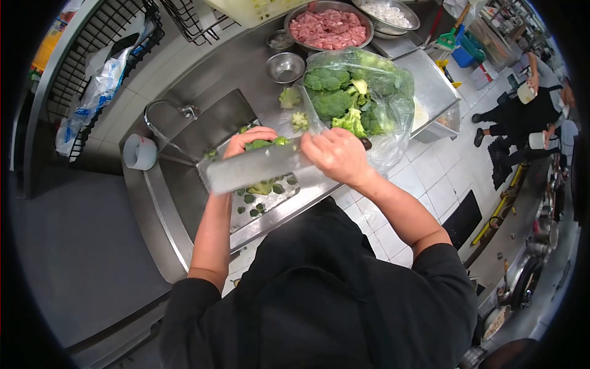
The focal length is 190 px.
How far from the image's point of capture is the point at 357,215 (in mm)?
1454

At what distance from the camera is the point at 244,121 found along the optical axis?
1034 mm

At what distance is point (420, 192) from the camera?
135.7cm

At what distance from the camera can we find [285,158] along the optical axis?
31.0cm

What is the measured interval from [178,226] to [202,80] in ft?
2.20

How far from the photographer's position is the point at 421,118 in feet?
1.97

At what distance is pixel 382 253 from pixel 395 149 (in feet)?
3.98

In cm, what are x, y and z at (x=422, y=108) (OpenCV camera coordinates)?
(49.5, -27.5, 59.5)

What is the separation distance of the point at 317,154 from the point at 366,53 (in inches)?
17.12

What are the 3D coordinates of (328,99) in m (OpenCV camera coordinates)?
(0.091, -0.239, 0.533)

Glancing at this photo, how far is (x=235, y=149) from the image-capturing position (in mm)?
334

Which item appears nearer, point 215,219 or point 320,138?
point 320,138

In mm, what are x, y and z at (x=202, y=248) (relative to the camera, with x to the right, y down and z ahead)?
(-207, 151, 351)

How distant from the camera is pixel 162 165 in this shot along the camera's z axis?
2.371ft

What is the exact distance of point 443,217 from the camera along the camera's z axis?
4.348 ft

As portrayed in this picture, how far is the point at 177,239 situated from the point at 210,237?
1.591 ft

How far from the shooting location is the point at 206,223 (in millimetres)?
357

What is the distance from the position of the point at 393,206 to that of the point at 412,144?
1391 mm

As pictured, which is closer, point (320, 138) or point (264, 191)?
point (320, 138)

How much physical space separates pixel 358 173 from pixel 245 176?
19.3 cm
